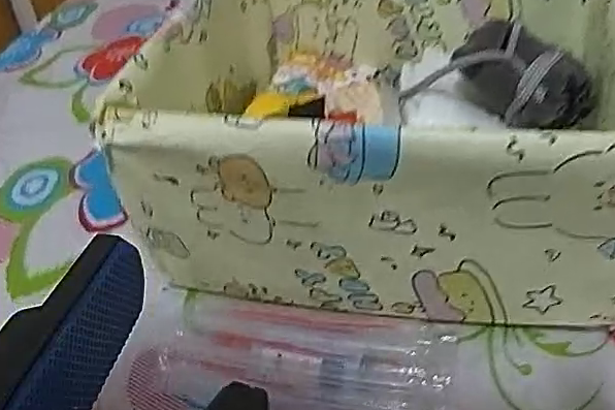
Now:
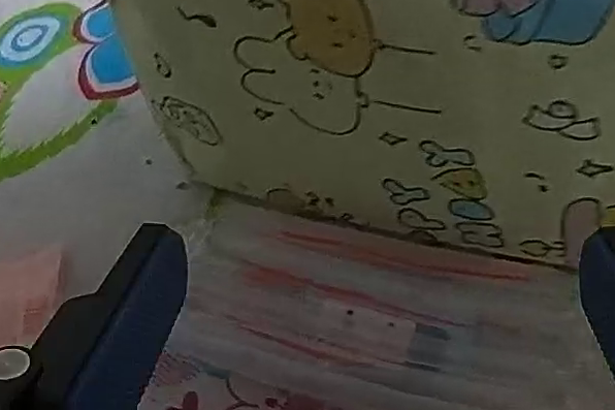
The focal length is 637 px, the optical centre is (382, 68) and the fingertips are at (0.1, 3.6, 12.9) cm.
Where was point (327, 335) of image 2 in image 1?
[267, 372]
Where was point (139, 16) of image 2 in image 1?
[130, 179]
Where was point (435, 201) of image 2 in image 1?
[330, 282]
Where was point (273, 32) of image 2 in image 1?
[212, 185]
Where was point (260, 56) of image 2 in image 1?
[206, 199]
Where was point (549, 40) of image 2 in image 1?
[369, 178]
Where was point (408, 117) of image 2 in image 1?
[299, 229]
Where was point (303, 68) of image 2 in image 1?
[233, 205]
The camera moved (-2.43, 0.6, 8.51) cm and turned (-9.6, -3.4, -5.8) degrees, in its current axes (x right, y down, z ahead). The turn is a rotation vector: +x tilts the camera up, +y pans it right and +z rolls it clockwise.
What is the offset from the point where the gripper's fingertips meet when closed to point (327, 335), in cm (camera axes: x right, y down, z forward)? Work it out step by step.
In image 1: (267, 372)
Lens distortion: too large to triangulate
Depth by eye ≈ 15.2 cm
Right of the camera ≈ -1.4 cm
Down from the camera ≈ 6.8 cm
From the fingertips = (right, down, depth) − fingertips = (-1.4, 6.8, 15.2) − (0.1, 3.6, 12.9) = (-1.5, 3.2, 2.3) cm
Would closing now pinch that exact spot? no
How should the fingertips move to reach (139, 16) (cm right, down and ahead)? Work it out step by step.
In image 1: (130, 179)
Lens distortion: too large to triangulate
Depth by eye ≈ 13.5 cm
Right of the camera ≈ -5.4 cm
Down from the camera ≈ -1.2 cm
From the fingertips = (right, down, depth) − fingertips = (-5.4, -1.2, 13.5) − (0.1, 3.6, 12.9) = (-5.5, -4.8, 0.6) cm
Would closing now pinch that exact spot? no
